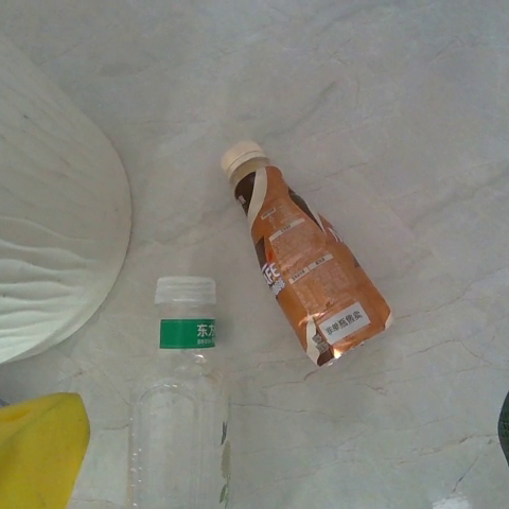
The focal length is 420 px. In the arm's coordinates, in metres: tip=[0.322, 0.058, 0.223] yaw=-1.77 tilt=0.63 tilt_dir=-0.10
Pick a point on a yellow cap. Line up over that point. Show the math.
Yellow cap: at (243, 151)
Where the gripper would land: (312, 359)
Error right in the image ≈ -0.049 m
Error up in the image ≈ 0.144 m
Image right, in the arm's axes = (cos(yaw), sin(yaw)) = (cos(-1.77), sin(-1.77)) = (-0.198, -0.980)
Image up, in the arm's axes = (-sin(yaw), cos(yaw)) = (0.980, -0.198)
Move = error right × image right + error up × image up = -0.049 × (-0.198, -0.980) + 0.144 × (0.980, -0.198) = (0.151, 0.020) m
Target = tip + move = (0.322, 0.058) + (0.151, 0.020) = (0.473, 0.078) m
Length of the move = √(0.151² + 0.020²) = 0.152 m
Lined up to begin with (within 0.02 m)? 0.152 ≥ 0.02, so no
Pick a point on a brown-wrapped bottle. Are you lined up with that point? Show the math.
Brown-wrapped bottle: at (335, 308)
Where the gripper would land: (312, 359)
Error right in the image ≈ 0.013 m
Error up in the image ≈ 0.030 m
Image right, in the arm's axes = (cos(yaw), sin(yaw)) = (cos(-1.77), sin(-1.77)) = (-0.198, -0.980)
Image up, in the arm's axes = (-sin(yaw), cos(yaw)) = (0.980, -0.198)
Move = error right × image right + error up × image up = 0.013 × (-0.198, -0.980) + 0.030 × (0.980, -0.198) = (0.027, -0.019) m
Target = tip + move = (0.322, 0.058) + (0.027, -0.019) = (0.349, 0.039) m
Length of the move = √(0.027² + (-0.019)²) = 0.033 m
Lined up (within 0.02 m)? 0.033 ≥ 0.02, so no
